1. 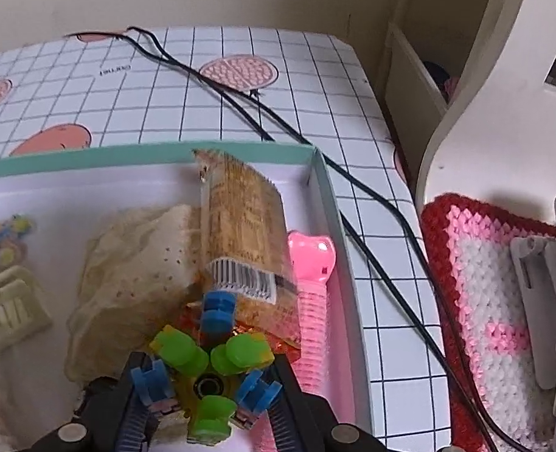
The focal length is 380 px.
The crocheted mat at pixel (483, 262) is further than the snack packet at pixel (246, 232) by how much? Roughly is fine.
92 millimetres.
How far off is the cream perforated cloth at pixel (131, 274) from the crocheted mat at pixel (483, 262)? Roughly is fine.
227 millimetres.
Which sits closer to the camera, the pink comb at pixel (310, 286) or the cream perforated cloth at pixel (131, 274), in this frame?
The cream perforated cloth.
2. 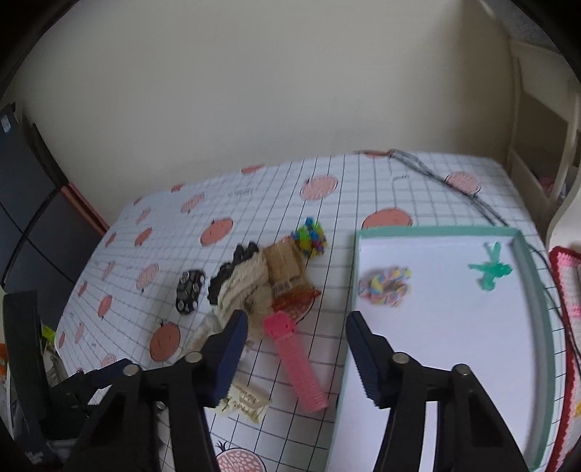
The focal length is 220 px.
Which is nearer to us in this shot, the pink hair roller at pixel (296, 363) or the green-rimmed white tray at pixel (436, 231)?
The pink hair roller.
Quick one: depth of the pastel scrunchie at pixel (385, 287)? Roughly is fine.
200 millimetres.
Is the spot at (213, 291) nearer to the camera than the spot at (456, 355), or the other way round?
The spot at (456, 355).
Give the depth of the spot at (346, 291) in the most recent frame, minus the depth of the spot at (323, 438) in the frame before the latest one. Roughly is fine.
170 millimetres.
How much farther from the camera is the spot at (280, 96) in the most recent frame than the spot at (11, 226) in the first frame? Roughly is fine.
236 millimetres.
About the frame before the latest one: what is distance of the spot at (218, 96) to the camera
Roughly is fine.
287 millimetres.
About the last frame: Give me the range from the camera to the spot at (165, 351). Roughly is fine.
263 millimetres.
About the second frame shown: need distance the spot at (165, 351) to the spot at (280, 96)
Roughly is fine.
535 millimetres.
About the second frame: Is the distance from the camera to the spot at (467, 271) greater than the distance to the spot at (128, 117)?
No.
